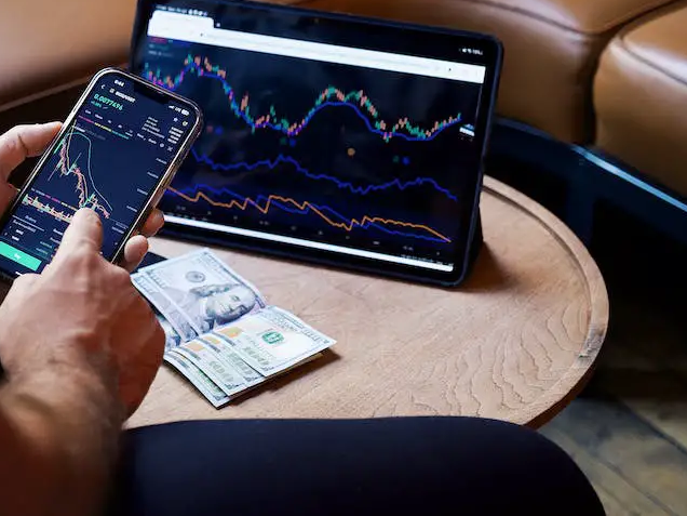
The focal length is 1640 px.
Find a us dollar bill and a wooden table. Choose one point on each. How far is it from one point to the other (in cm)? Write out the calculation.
Us dollar bill: pixel (199, 292), depth ≈ 110.2 cm
Wooden table: pixel (427, 331), depth ≈ 108.0 cm
Offset across the image ≈ 15.2 cm
Depth offset = 110.2 - 108.0 = 2.2 cm
Straight-line distance = √(offset across the image² + depth offset²) = √(15.2² + 2.2²) = 15.4 cm
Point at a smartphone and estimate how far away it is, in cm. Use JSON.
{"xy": [97, 172], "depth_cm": 107.5}
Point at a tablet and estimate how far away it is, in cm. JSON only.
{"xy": [325, 132], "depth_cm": 114.8}
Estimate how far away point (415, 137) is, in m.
1.130
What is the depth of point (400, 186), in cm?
113.2
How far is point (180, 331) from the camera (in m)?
1.071
